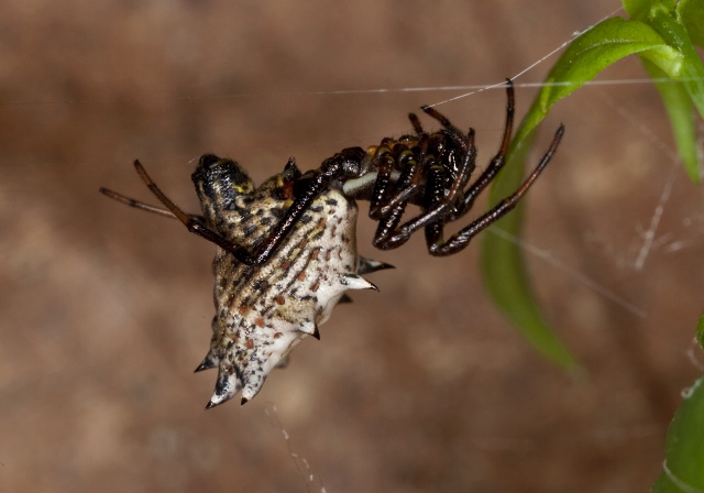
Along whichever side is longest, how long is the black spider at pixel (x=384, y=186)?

The object referred to as the black spider at pixel (x=384, y=186) is roughly 13 millimeters long.

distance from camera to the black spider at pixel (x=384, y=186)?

The distance between the lens and the black spider at pixel (x=384, y=186) is 32 millimeters.

